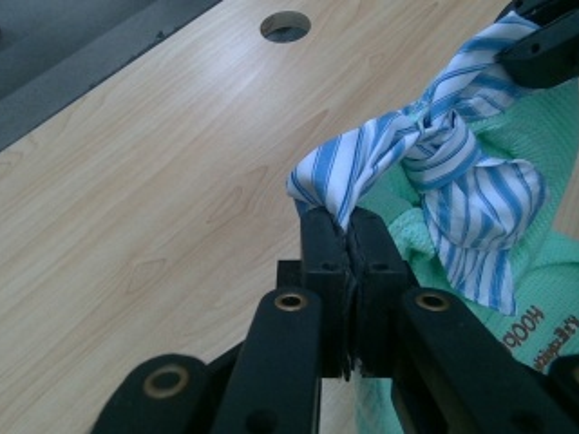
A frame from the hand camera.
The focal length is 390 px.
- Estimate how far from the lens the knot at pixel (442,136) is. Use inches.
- Looks like 4.1 inches.
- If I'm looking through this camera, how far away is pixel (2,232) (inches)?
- Approximately 11.4 inches.
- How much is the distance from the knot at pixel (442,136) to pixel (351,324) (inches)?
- roughly 2.2 inches
